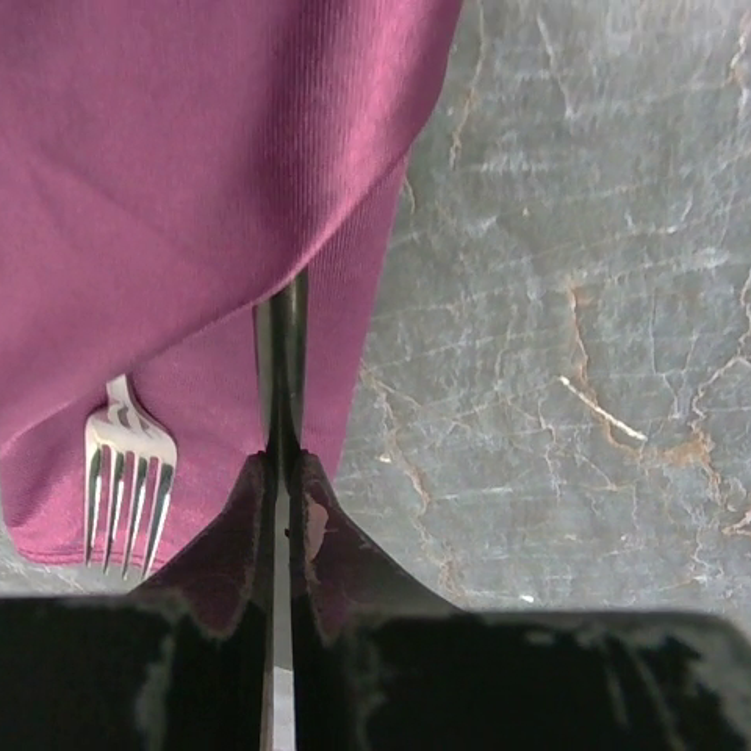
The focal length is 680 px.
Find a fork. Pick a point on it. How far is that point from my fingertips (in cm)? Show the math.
Where the fingertips would meet: at (284, 462), depth ≈ 14.9 cm
Fork: at (124, 431), depth ≈ 17.8 cm
Forward = object depth - fingertip depth = 17.8 - 14.9 = 2.9 cm
Right of the fingertips ≈ -4.3 cm
Down from the fingertips ≈ -0.5 cm
Straight-line distance = √(forward² + right² + down²) = √(2.9² + (-4.3)² + (-0.5)²) = 5.2 cm
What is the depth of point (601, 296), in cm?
13.5
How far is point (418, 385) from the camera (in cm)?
16.5
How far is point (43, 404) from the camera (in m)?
0.163
